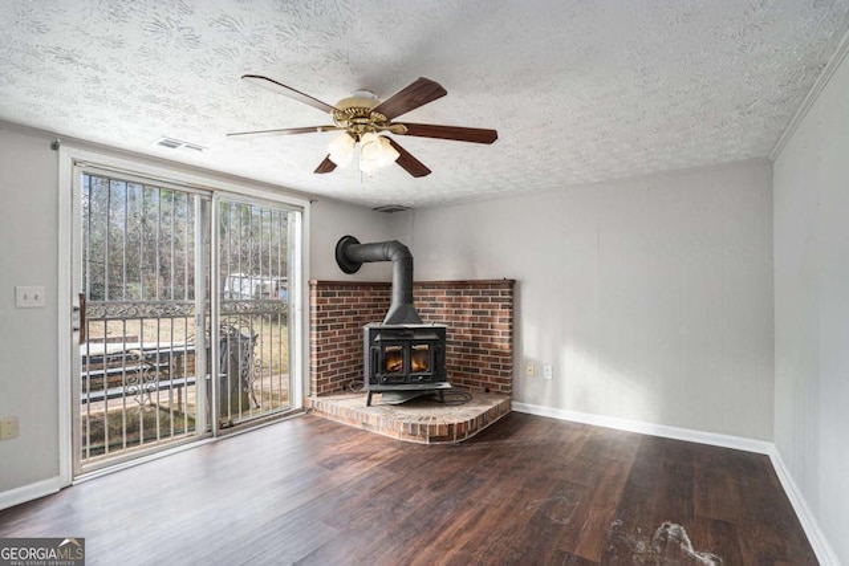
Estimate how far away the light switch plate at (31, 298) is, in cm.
242.1
